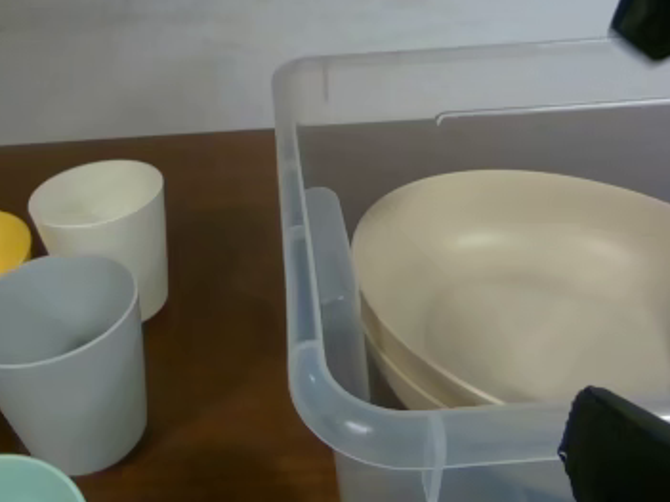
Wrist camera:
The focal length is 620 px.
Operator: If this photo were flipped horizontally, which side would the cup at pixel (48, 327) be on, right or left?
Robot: Right.
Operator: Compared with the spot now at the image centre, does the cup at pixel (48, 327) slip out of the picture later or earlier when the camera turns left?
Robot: Later.
